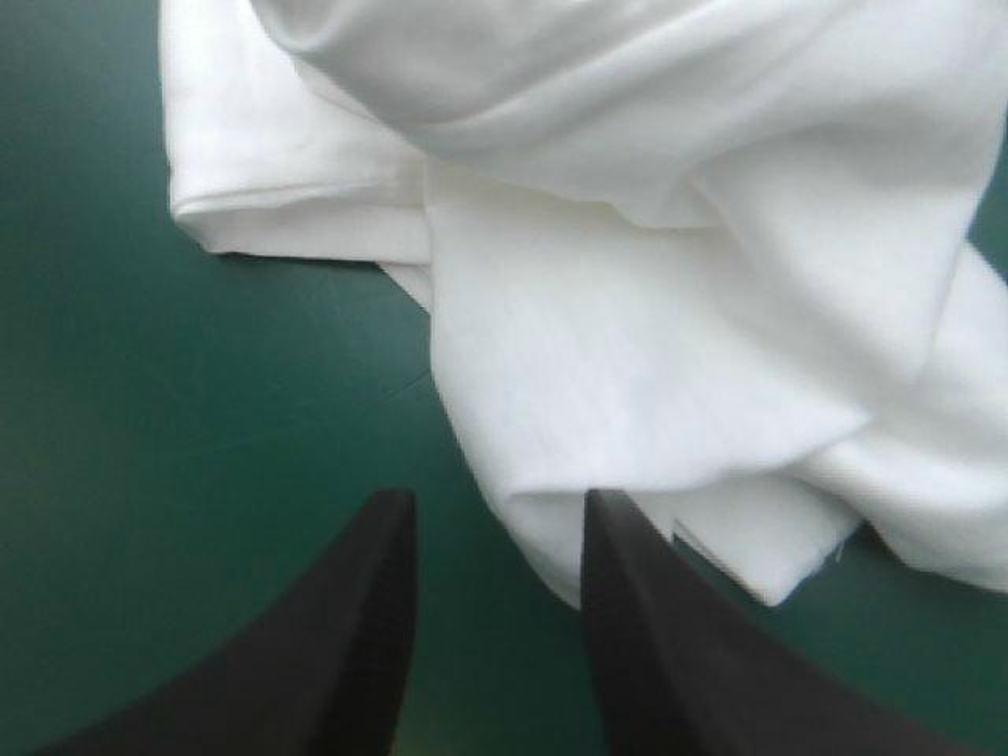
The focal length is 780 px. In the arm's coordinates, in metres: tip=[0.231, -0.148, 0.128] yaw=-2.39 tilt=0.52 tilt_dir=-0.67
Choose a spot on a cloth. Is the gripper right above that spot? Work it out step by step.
Cloth: pixel (698, 276)
Going straight down, the gripper lands at: (522, 523)
Gap right in the picture ~ 0.039 m
Gap up in the picture ~ 0.049 m
Picture right, in the arm's axes = (cos(yaw), sin(yaw)) = (cos(-2.39), sin(-2.39)) = (-0.731, -0.683)
Picture up, in the arm's axes = (-sin(yaw), cos(yaw)) = (0.683, -0.731)
Move = gap right * picture right + gap up * picture up = 0.039 * (-0.731, -0.683) + 0.049 * (0.683, -0.731) = (0.005, -0.062) m
Goal = tip + move = (0.231, -0.148) + (0.005, -0.062) = (0.236, -0.210) m
Length of the move = sqrt(0.005**2 + (-0.062)**2) = 0.062 m
Lined up (within 0.02 m)? 0.062 >= 0.02, so no
